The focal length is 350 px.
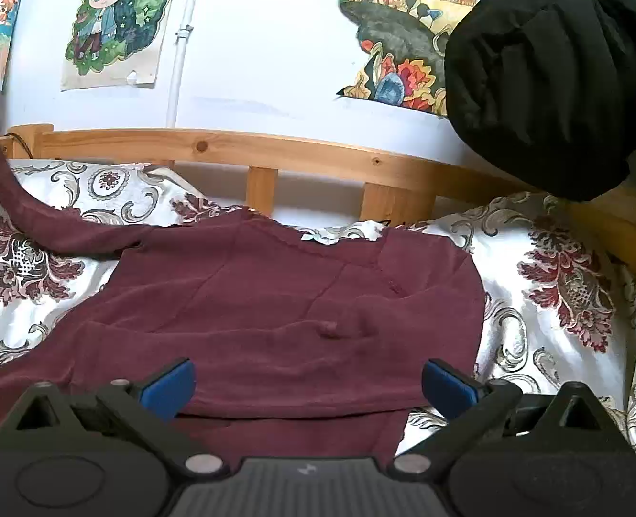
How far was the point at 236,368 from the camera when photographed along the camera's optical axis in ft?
0.94

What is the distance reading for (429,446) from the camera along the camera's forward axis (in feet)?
0.20

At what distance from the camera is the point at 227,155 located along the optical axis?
0.55 m

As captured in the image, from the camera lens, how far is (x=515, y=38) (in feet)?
0.87

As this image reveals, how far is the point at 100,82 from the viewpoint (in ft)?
1.87

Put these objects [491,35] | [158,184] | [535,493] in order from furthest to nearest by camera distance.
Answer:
[158,184] → [491,35] → [535,493]

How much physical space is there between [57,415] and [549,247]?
472 millimetres

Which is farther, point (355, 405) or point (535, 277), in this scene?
point (535, 277)

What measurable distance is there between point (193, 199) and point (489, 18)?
1.639 ft

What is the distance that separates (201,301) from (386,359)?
195mm

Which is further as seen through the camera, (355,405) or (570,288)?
(570,288)

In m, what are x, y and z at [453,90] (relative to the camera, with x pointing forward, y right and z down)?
(0.352, 0.154, -0.192)

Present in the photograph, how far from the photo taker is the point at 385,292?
37.3 cm

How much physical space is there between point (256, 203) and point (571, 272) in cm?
47.8

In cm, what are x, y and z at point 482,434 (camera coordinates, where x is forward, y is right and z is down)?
(6.2, 3.5, 3.6)

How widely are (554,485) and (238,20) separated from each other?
717mm

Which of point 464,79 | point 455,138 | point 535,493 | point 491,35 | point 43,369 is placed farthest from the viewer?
point 455,138

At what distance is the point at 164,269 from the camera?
15.43 inches

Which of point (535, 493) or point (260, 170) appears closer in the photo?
point (535, 493)

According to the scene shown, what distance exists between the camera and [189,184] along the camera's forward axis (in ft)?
1.87

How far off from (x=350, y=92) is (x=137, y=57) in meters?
0.43

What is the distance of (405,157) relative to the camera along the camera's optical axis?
0.54 meters

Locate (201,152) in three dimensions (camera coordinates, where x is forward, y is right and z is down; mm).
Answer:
(552, -192, -178)
